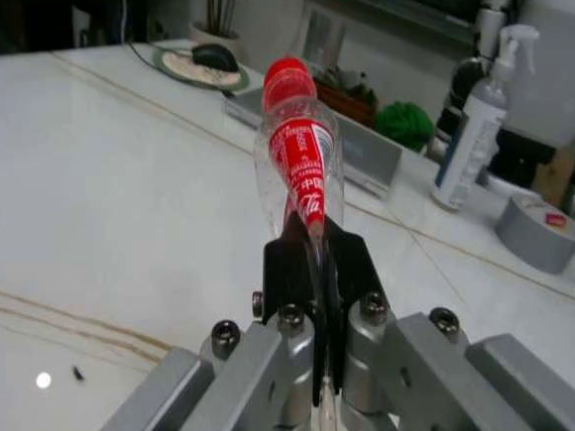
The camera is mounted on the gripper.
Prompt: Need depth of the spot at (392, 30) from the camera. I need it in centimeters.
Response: 218.7 centimeters

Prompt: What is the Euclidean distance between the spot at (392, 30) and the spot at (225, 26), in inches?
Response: 47.7 inches

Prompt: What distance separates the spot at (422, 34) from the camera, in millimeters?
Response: 2117 millimeters

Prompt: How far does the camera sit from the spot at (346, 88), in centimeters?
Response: 205.9 centimeters

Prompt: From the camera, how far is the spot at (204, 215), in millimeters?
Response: 370 millimeters

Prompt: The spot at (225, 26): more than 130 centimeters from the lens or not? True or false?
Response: true

